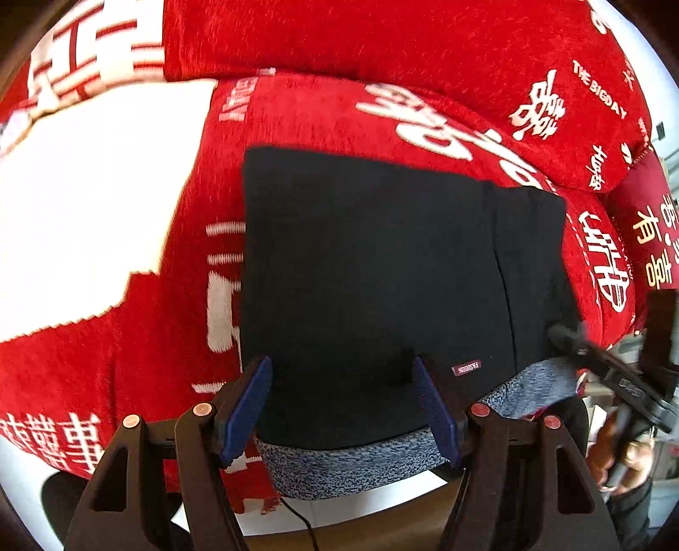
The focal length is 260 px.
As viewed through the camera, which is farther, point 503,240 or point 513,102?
point 513,102

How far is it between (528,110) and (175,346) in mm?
659

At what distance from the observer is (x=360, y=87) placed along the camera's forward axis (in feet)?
1.03

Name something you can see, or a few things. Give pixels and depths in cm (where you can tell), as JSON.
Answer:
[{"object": "grey speckled waistband", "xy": [352, 466], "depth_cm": 11.3}, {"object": "black pants", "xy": [369, 271], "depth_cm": 13.9}, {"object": "small label", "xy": [467, 368], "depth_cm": 14.2}, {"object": "thin cable", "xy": [306, 521]}, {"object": "cushion", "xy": [424, 38]}]

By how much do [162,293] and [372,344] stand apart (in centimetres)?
14.3

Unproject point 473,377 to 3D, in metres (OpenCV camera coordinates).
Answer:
(0.082, 0.055, 0.142)

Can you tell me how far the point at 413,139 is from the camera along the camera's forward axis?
27.4cm

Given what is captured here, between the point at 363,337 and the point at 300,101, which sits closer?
the point at 363,337

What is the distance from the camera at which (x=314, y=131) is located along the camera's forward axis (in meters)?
0.24

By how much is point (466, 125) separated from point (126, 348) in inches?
20.96

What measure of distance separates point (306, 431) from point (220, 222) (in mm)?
154

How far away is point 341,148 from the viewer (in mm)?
232

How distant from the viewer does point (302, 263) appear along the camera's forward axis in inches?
5.30

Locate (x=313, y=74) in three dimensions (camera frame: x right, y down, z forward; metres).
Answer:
(-0.043, -0.326, 0.298)

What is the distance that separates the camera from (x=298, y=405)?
11.7 cm

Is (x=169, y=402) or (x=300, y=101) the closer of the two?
(x=169, y=402)

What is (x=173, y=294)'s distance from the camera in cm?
15.3

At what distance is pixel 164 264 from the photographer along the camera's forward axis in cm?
15.6
